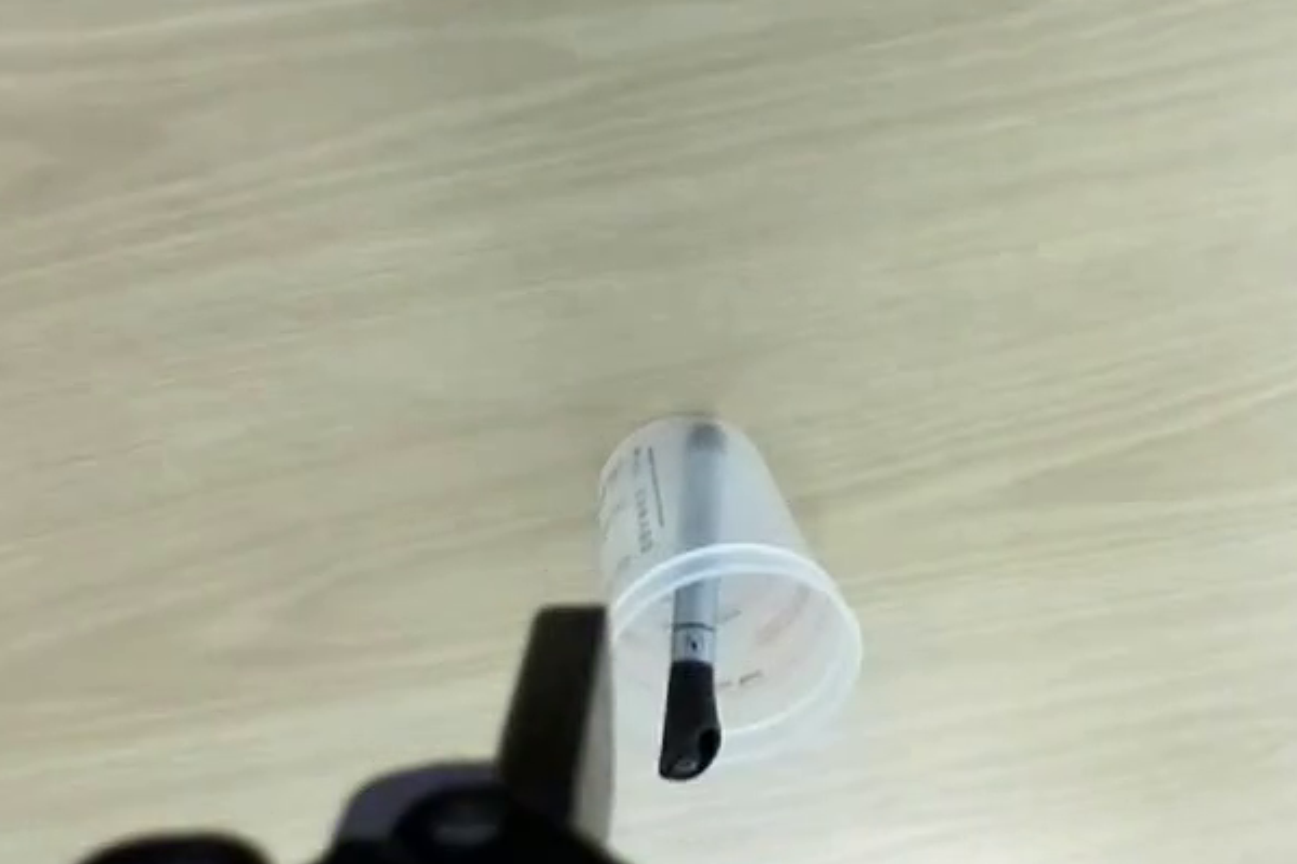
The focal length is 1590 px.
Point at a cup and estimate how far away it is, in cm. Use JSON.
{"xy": [696, 531], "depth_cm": 53.5}
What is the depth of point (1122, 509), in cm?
67.9
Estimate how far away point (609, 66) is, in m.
0.526
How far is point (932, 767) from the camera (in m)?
0.755
